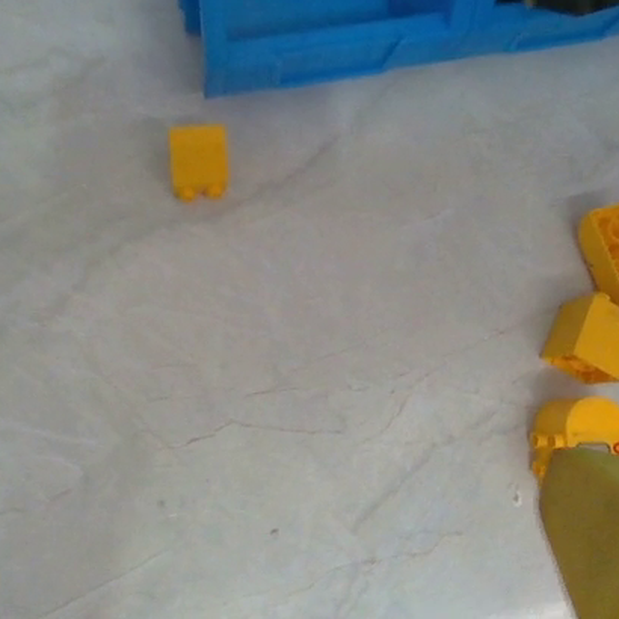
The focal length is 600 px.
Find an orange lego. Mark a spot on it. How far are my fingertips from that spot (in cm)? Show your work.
Where the fingertips would meet: at (251, 482), depth ≈ 9.3 cm
Orange lego: at (200, 147), depth ≈ 33.2 cm
Forward = object depth − fingertip depth = 33.2 − 9.3 = 23.9 cm
Right of the fingertips ≈ -2.7 cm
Down from the fingertips ≈ -9.7 cm
Distance = √(forward² + right² + down²) = √(23.9² + (-2.7)² + (-9.7)²) = 25.9 cm
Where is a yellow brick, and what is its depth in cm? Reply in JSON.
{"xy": [592, 343], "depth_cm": 32.0}
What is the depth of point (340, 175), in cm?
36.5
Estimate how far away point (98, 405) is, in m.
0.317
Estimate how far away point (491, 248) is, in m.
0.362
